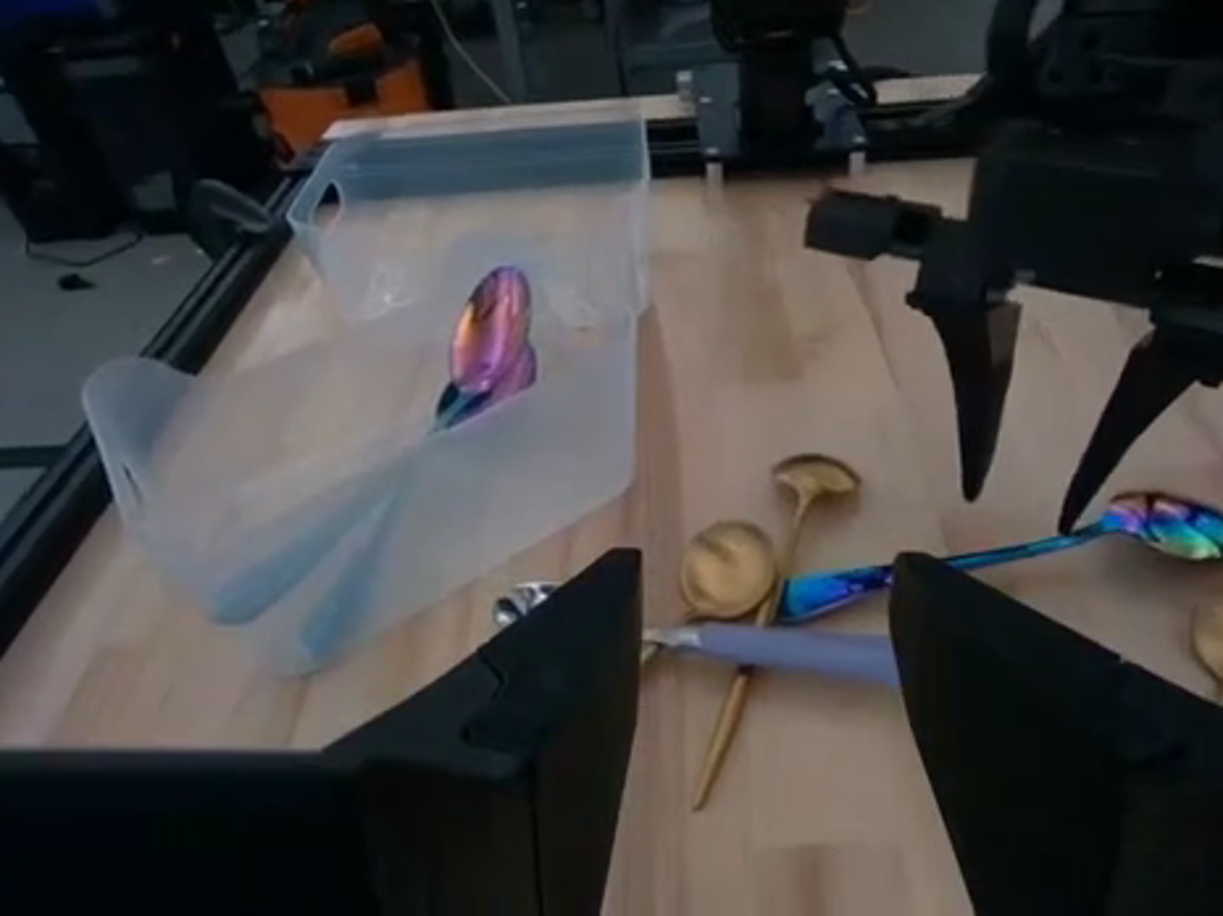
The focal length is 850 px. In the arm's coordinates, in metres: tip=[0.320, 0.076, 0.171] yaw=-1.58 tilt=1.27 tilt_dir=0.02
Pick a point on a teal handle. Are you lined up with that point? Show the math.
Teal handle: pixel (819, 590)
Where the gripper would land, going straight down: below the image
Error right in the image ≈ 0.019 m
Error up in the image ≈ 0.156 m
Image right, in the arm's axes = (cos(yaw), sin(yaw)) = (cos(-1.58), sin(-1.58)) = (-0.009, -1.000)
Image up, in the arm's axes = (-sin(yaw), cos(yaw)) = (1.000, -0.009)
Move = error right × image right + error up × image up = 0.019 × (-0.009, -1.000) + 0.156 × (1.000, -0.009) = (0.156, -0.020) m
New position = tip + move = (0.320, 0.076) + (0.156, -0.020) = (0.476, 0.056) m
Distance to move = √(0.156² + (-0.020)²) = 0.157 m
Lined up (within 0.02 m)? 0.157 ≥ 0.02, so no
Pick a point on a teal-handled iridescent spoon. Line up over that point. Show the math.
Teal-handled iridescent spoon: pixel (1182, 525)
Where the gripper would land, going straight down: below the image
Error right in the image ≈ 0.166 m
Error up in the image ≈ 0.177 m
Image right, in the arm's axes = (cos(yaw), sin(yaw)) = (cos(-1.58), sin(-1.58)) = (-0.009, -1.000)
Image up, in the arm's axes = (-sin(yaw), cos(yaw)) = (1.000, -0.009)
Move = error right × image right + error up × image up = 0.166 × (-0.009, -1.000) + 0.177 × (1.000, -0.009) = (0.176, -0.168) m
New position = tip + move = (0.320, 0.076) + (0.176, -0.168) = (0.496, -0.092) m
Distance to move = √(0.176² + (-0.168)²) = 0.243 m
Lined up before the move (within 0.02 m)? 0.243 ≥ 0.02, so no
